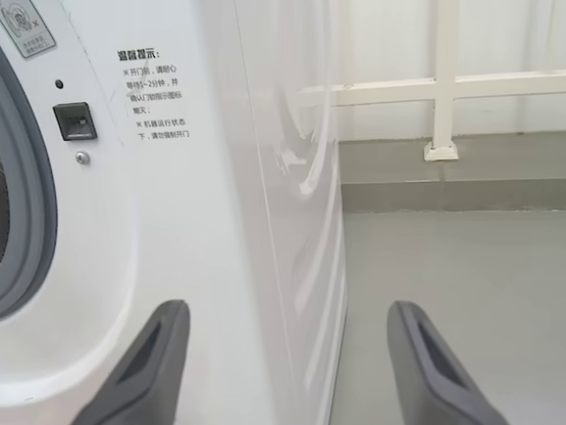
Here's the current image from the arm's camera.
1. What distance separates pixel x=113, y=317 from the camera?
Approximately 0.373 m.
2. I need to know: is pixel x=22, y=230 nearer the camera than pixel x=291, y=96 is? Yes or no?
Yes.
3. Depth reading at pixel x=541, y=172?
Approximately 1.144 m.
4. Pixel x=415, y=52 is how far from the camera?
Approximately 1.245 m.
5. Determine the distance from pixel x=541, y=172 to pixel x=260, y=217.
Approximately 0.999 m.
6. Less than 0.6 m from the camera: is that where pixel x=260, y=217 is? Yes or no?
Yes.
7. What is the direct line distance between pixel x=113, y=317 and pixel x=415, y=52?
Approximately 1.079 m.
